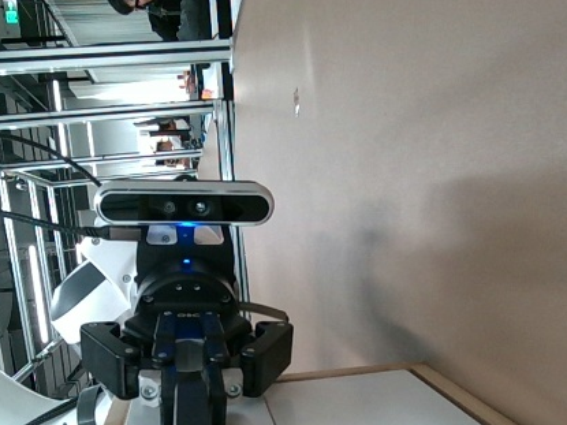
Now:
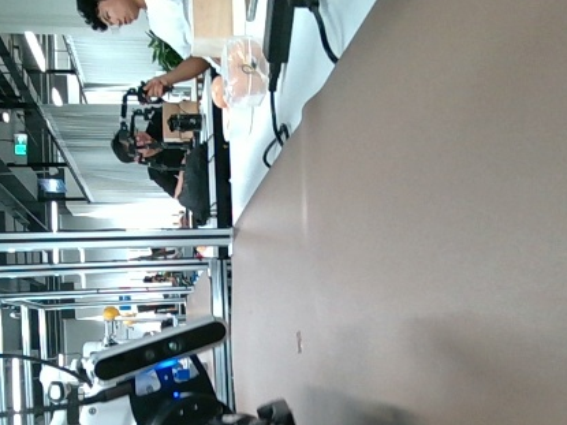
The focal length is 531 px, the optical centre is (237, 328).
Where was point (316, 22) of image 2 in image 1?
out of view
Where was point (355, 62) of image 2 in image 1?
out of view
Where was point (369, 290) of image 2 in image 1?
out of view
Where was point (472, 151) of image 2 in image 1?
out of view
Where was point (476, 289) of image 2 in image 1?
out of view
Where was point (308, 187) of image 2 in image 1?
out of view
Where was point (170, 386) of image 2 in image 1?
moved
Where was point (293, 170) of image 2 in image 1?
out of view
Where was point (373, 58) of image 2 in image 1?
out of view
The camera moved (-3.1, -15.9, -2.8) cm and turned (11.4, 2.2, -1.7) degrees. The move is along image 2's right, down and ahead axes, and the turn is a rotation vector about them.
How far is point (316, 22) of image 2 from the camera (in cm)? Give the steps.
Same point in image 1: out of view, so can't triangulate
Depth by eye: about 60.4 cm
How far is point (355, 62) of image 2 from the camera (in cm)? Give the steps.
Same point in image 1: out of view, so can't triangulate
Depth by eye: about 48.0 cm
